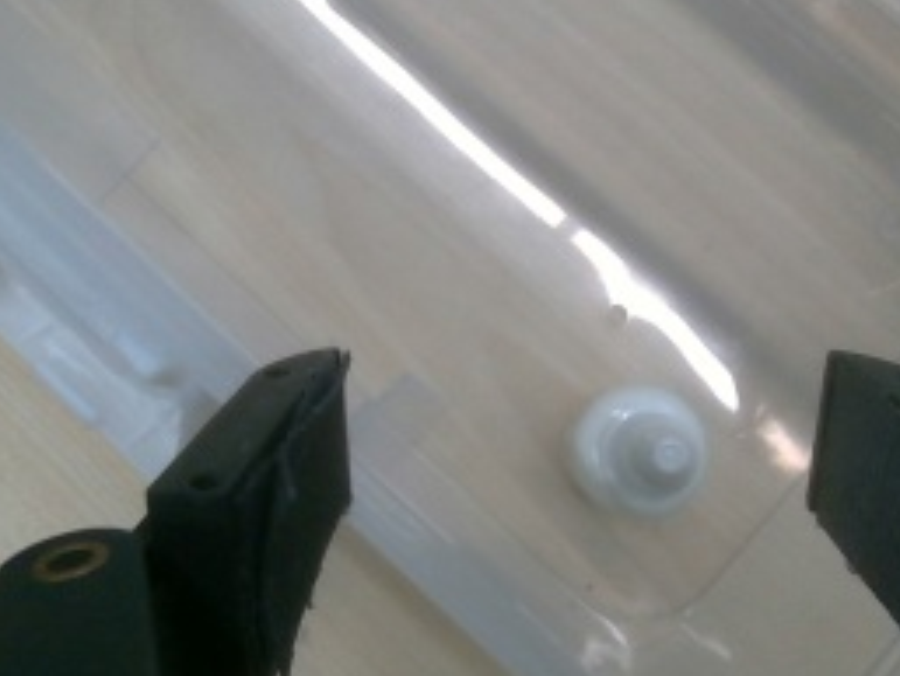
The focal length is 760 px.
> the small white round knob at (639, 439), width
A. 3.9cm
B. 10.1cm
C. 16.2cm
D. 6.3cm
A.
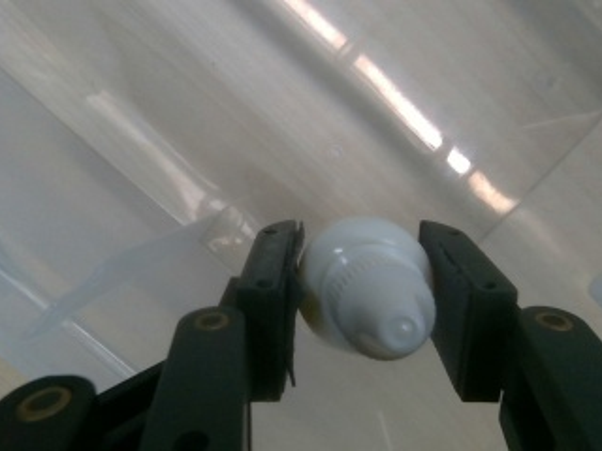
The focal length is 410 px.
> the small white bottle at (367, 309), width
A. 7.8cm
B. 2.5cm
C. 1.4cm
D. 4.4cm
B.
